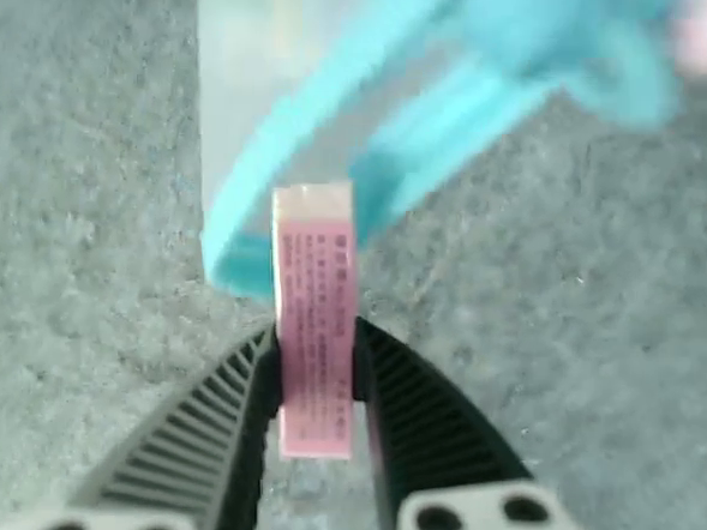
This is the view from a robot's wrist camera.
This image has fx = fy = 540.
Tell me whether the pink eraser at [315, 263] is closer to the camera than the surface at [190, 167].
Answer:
yes
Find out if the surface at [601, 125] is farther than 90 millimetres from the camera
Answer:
yes
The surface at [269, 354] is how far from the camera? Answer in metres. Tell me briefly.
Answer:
Seen from the camera, the surface at [269, 354] lies at a depth of 0.117 metres.
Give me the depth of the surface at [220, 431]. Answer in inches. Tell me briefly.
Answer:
The surface at [220, 431] lies at roughly 3.7 inches from the camera.
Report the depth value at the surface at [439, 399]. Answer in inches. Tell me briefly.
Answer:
The distance from the camera to the surface at [439, 399] is 4.0 inches.
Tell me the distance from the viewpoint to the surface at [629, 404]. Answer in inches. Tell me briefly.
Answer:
In camera coordinates, the surface at [629, 404] has a depth of 7.9 inches.
